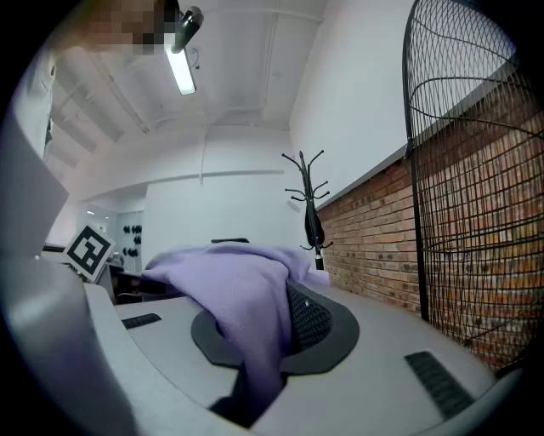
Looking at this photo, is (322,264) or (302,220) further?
(302,220)

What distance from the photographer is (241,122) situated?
1.91 meters

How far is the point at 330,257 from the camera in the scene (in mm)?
1353

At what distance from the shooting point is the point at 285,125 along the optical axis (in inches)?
79.92

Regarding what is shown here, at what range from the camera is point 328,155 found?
1021 millimetres

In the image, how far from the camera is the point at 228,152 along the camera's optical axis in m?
1.80

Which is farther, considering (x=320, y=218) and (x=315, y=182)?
(x=320, y=218)

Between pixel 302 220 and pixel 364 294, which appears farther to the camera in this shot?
pixel 302 220

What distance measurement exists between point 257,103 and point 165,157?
175.2 cm

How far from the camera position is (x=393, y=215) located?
0.60 meters

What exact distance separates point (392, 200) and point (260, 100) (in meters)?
2.17

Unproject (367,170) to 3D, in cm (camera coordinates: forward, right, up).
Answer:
(63.4, 54.3, 27.0)

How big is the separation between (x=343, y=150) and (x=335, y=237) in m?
0.83

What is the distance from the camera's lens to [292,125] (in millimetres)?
1839

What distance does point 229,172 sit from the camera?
1.75 m

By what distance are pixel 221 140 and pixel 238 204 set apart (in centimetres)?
114.2

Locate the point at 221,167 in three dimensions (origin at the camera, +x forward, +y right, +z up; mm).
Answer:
(1734, -783, 725)
